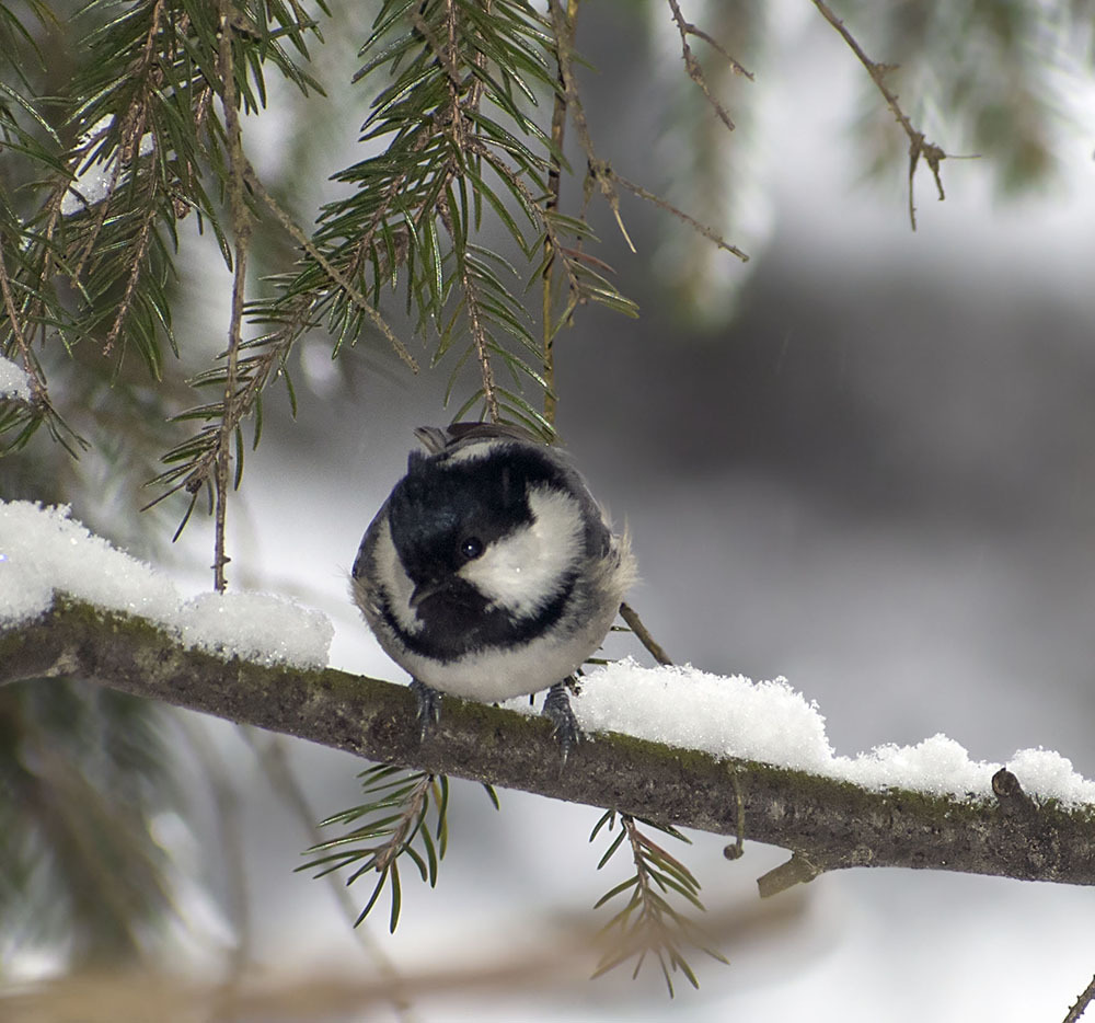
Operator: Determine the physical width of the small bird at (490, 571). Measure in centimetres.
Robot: around 5.3 cm
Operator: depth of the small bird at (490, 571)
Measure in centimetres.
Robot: around 31.0 cm
